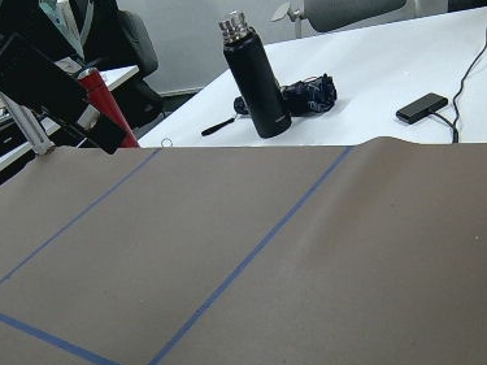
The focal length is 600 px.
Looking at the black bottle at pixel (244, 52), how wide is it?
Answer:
6.6cm
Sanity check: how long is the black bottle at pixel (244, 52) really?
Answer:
22.6cm
